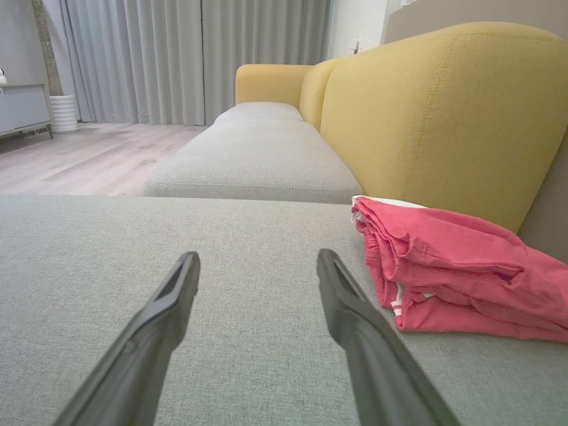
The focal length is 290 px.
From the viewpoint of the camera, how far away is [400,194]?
26.28 inches

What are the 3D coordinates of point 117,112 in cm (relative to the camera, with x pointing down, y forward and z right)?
(-131.4, 366.9, -215.8)

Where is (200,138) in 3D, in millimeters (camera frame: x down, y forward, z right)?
(-275, 1081, -312)

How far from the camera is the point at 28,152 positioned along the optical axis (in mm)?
2192

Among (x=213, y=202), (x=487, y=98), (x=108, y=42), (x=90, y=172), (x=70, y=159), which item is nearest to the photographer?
(x=213, y=202)

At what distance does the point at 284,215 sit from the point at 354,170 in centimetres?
53.6

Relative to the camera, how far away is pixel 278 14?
338.0 cm

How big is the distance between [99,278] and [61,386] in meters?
0.110

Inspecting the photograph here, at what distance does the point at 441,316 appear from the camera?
24.4 cm

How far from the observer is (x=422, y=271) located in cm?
24.1

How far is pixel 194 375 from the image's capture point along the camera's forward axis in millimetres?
189

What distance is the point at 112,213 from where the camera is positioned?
39.6 cm

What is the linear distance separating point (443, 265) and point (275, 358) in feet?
0.489

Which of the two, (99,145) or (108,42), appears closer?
(99,145)

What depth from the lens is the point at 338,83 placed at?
4.331 ft

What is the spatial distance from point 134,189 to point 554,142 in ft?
5.473

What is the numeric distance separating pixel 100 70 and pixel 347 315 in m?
4.423

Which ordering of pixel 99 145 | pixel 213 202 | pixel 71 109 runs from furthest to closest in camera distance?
1. pixel 71 109
2. pixel 99 145
3. pixel 213 202

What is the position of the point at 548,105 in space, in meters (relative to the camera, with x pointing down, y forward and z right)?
(-0.198, 0.579, 0.484)

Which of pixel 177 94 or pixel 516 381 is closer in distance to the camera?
pixel 516 381

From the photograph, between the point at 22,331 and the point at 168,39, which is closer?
the point at 22,331

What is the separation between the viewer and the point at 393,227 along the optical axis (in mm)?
267

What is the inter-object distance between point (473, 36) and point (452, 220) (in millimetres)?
442
